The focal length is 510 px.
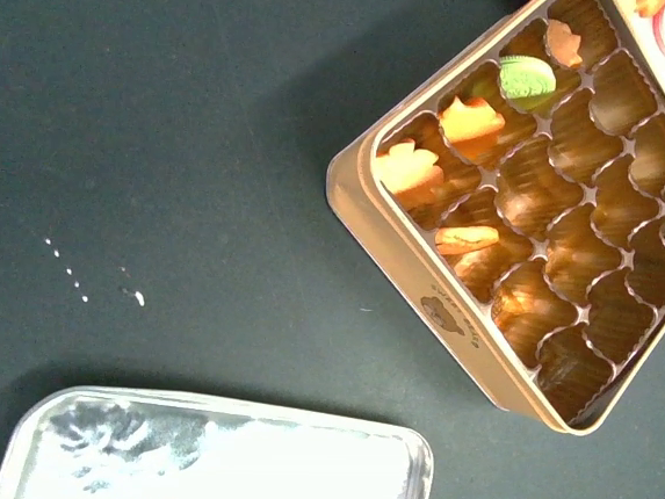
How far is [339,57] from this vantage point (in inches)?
10.28

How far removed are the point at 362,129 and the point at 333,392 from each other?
0.441 feet

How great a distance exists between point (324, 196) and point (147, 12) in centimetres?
11.1

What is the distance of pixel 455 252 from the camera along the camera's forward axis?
0.772 ft

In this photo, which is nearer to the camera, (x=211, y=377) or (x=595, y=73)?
(x=211, y=377)

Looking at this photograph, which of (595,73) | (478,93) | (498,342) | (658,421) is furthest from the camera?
(658,421)

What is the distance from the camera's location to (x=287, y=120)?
250 mm

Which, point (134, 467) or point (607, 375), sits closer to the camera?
point (134, 467)

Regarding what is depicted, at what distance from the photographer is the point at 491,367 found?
0.24m

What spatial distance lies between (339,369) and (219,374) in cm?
5.7

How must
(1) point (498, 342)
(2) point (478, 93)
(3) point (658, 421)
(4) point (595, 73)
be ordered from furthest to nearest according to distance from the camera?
(3) point (658, 421) > (4) point (595, 73) > (2) point (478, 93) > (1) point (498, 342)

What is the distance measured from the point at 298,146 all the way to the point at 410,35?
3.62 inches

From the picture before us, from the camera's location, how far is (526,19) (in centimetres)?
23.4

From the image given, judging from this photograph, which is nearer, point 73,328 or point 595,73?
point 73,328

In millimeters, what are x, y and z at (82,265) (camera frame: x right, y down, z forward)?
(-101, 7, 220)

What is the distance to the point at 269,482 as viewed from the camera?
236 mm

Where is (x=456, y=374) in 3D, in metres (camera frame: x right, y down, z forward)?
(0.069, 0.069, 0.273)

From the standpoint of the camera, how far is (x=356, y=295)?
0.26 meters

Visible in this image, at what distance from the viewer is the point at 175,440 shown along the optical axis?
0.731 feet

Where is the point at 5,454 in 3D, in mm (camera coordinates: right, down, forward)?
(-125, 79, 209)

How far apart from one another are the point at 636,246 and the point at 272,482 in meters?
0.23

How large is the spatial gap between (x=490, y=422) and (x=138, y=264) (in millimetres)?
203

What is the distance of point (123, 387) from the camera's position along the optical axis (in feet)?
0.73
